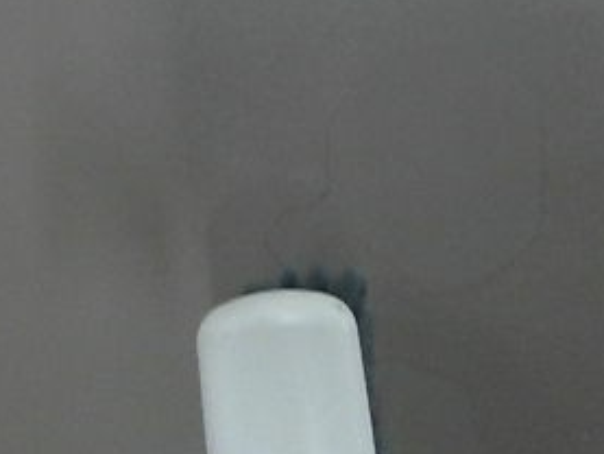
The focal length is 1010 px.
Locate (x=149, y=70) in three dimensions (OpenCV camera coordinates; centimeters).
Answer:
(-4.4, -4.5, 29.0)

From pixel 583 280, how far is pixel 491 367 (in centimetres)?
3.4

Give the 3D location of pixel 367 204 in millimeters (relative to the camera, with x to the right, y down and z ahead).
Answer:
(18, -6, 283)

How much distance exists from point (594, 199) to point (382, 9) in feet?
0.257

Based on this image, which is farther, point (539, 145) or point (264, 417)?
point (539, 145)

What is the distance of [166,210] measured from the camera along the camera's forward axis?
0.953ft

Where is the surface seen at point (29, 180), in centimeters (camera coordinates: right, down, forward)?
(-8.0, -1.4, 29.6)

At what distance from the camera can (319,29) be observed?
0.283 m

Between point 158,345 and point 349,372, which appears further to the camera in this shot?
point 158,345

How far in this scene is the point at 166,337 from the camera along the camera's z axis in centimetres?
29.2

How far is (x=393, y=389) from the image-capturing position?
0.284 metres

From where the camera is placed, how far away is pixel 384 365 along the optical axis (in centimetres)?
28.4

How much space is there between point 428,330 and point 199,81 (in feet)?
0.312

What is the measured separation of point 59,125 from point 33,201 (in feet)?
0.077

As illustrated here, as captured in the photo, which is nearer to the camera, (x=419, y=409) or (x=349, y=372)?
(x=349, y=372)

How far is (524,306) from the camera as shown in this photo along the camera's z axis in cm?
27.8

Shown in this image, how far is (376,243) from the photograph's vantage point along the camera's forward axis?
11.13 inches

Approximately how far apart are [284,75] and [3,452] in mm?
136

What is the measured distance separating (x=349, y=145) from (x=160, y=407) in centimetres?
9.2

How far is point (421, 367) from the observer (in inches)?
11.12

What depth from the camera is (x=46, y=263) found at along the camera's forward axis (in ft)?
0.971
